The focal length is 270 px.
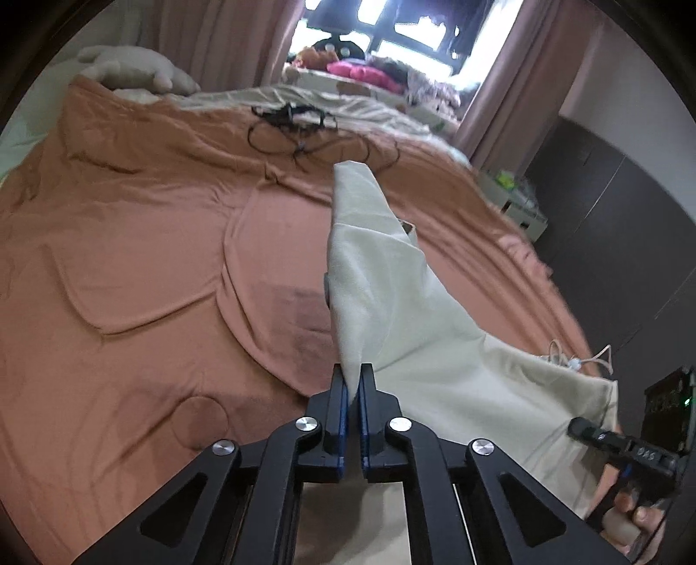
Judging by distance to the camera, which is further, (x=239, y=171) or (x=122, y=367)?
(x=239, y=171)

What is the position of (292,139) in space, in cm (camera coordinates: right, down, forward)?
(-14.6, -41.3, 58.6)

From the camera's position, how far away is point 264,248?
0.375m

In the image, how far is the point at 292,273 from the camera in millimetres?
363

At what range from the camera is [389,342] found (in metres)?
0.133

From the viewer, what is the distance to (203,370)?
0.774 feet

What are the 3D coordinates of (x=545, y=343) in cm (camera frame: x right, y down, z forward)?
(40.6, 8.8, 44.4)

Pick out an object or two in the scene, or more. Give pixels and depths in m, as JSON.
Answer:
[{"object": "rust bedspread", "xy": [152, 261], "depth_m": 0.294}]

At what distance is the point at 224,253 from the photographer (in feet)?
1.128

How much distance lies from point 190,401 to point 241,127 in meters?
0.656

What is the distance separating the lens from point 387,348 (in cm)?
13.2

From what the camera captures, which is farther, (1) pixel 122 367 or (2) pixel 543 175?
(2) pixel 543 175

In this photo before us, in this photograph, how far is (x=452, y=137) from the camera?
4.422ft

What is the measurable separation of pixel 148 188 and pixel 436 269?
59.5 cm

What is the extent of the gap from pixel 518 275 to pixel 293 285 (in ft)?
1.821

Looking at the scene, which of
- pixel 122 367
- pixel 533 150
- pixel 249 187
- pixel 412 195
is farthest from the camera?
pixel 533 150

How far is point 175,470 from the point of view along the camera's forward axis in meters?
0.164

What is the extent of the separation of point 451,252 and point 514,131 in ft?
4.649
